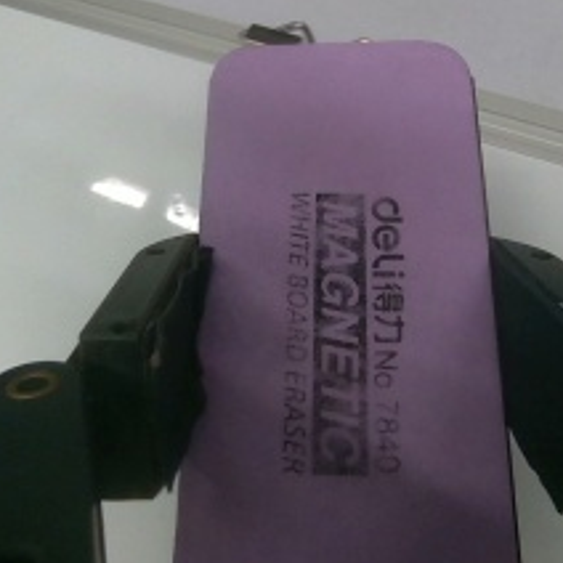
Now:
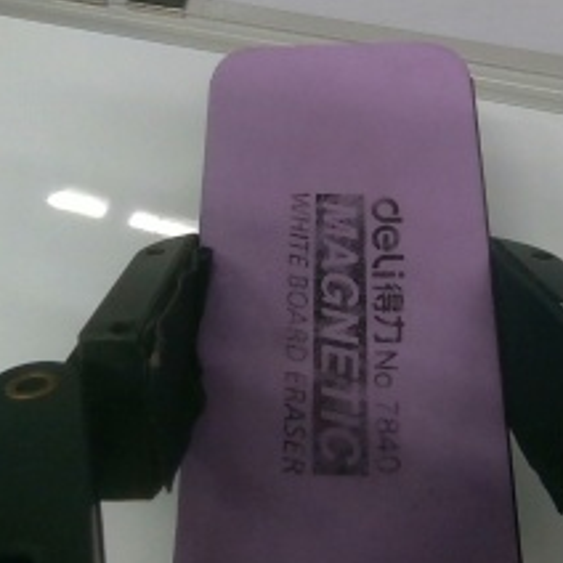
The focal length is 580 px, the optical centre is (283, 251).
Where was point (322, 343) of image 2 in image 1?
moved
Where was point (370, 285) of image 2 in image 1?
moved
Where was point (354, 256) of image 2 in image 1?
moved
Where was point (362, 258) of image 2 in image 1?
moved
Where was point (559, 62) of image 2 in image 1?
out of view
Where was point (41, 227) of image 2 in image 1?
hidden
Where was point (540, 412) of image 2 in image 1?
on the gripper
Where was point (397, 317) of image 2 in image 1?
moved
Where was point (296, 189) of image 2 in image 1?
moved
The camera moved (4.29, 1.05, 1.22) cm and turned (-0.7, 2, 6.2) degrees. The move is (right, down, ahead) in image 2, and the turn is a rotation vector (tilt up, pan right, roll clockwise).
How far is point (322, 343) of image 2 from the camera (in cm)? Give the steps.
In image 1: it moved, so can't triangulate
Estimated depth ≈ 8.2 cm
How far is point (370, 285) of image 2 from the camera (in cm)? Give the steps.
In image 1: it moved, so can't triangulate
Estimated depth ≈ 8.4 cm
